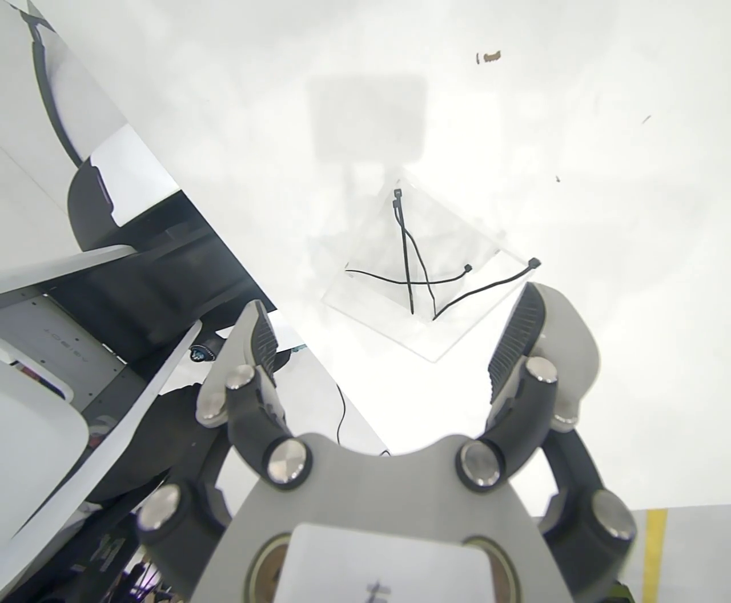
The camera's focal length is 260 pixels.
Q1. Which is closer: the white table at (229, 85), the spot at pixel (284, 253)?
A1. the white table at (229, 85)

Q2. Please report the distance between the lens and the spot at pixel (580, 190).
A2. about 157 mm

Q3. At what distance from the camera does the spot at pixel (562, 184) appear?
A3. about 156 mm

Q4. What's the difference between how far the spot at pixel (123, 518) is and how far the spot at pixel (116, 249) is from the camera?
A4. about 249 mm

